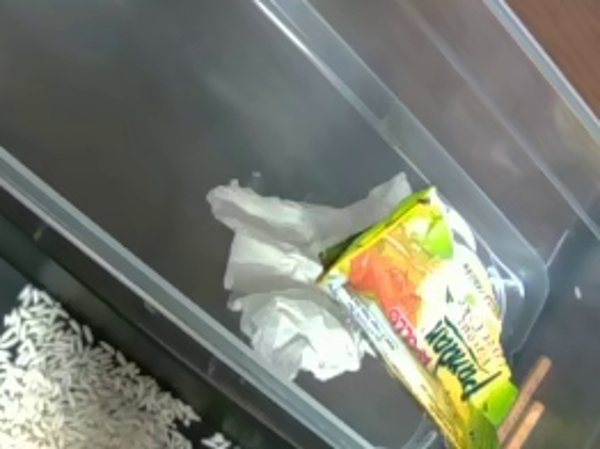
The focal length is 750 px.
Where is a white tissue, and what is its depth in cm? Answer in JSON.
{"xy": [294, 326], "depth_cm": 26.2}
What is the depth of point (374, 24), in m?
0.296
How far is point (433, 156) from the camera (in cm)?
33.0
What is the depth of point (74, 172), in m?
0.265
